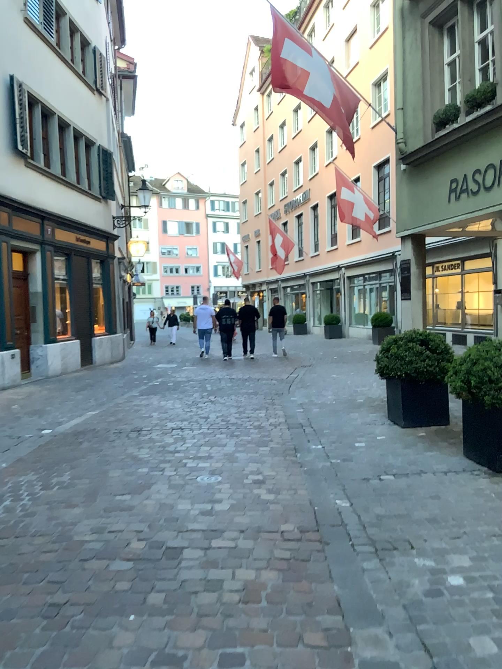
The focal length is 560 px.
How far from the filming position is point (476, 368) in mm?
4129

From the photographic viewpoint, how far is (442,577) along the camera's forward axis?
2.64 meters

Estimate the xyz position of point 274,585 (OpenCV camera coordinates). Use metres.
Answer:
(0.11, 1.20, 2.58)

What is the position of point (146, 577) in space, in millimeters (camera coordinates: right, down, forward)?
(-488, 1182, 2631)

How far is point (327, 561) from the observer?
2840mm

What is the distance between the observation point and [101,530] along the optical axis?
3211mm

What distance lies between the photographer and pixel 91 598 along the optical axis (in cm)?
244

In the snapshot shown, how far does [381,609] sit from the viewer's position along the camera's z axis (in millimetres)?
2398

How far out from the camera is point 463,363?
4.44 metres

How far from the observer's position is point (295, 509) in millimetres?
3561

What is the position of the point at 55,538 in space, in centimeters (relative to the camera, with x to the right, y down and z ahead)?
(-110, 119, 313)

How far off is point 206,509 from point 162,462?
3.72ft

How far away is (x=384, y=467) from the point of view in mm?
4410

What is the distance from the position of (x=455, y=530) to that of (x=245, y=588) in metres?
1.34
